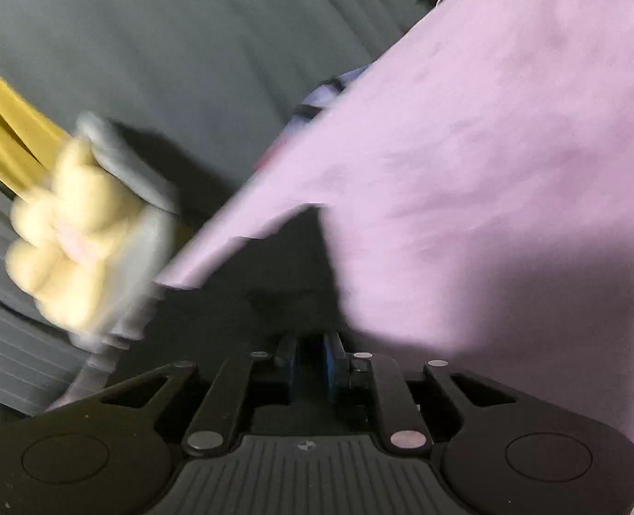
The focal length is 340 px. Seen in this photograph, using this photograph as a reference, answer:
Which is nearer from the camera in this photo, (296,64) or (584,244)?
(584,244)

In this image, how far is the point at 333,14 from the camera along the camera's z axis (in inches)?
31.86

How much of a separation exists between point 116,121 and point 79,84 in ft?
0.538

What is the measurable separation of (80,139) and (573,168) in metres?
0.834

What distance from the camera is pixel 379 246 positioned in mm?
191

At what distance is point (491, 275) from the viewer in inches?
5.60

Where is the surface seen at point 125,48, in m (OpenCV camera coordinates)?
(-0.489, -0.541, 0.662)

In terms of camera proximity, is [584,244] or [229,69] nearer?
[584,244]

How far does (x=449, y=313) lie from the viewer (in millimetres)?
147

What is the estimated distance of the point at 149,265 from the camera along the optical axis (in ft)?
1.984

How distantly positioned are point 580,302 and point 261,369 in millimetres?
127

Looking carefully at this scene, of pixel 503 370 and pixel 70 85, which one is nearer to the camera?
pixel 503 370

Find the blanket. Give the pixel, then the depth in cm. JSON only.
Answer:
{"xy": [509, 153], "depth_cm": 16.1}

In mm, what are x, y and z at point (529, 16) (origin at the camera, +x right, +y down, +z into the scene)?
(179, -200, 191)

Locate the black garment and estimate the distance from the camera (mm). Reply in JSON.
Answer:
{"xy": [274, 287], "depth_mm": 187}

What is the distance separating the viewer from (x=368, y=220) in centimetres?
20.4

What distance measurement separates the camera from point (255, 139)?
0.938 metres

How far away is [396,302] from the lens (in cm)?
16.7

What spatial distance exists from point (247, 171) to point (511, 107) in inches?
34.72
